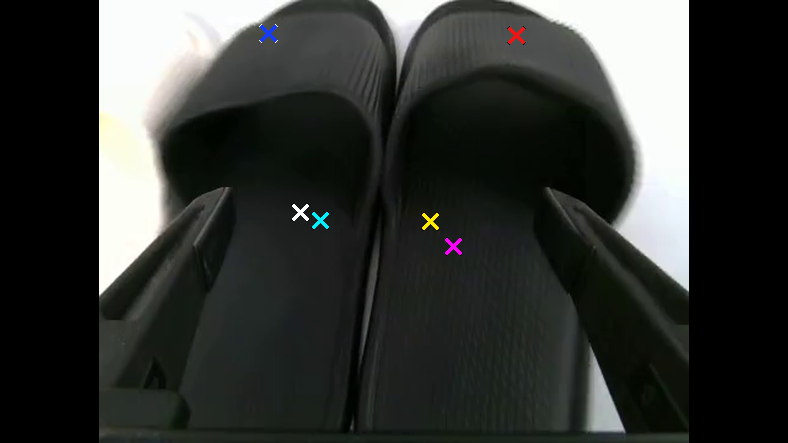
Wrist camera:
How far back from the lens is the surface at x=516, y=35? It's about 16.9 centimeters away.
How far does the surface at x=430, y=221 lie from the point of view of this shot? 19.8 centimeters, roughly.
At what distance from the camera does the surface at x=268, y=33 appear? Close to 18.3 centimeters.
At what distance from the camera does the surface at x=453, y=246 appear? Its depth is about 19.2 centimeters.
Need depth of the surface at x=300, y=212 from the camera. It's about 19.9 centimeters away.
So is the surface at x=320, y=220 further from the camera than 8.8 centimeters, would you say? Yes
